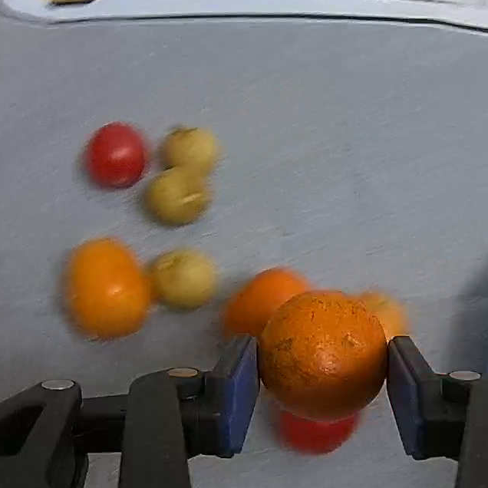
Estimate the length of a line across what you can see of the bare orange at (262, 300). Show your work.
Physical size ≈ 3.7 cm
Edges: (227, 333), (294, 271)
Size in pixels = √((294 − 227)² + (333 − 271)²) = 91 px
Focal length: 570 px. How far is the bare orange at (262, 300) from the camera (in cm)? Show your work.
Distance = focal length × physical size / size in pixels = 570 × 3.7 / 91 = 23.2 cm
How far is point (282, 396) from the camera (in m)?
0.14
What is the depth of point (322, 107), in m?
0.33
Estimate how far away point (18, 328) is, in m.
0.22
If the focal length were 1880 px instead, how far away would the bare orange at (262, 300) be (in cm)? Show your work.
Distance = focal length × physical size / size in pixels = 1880 × 3.7 / 91 = 76.4 cm
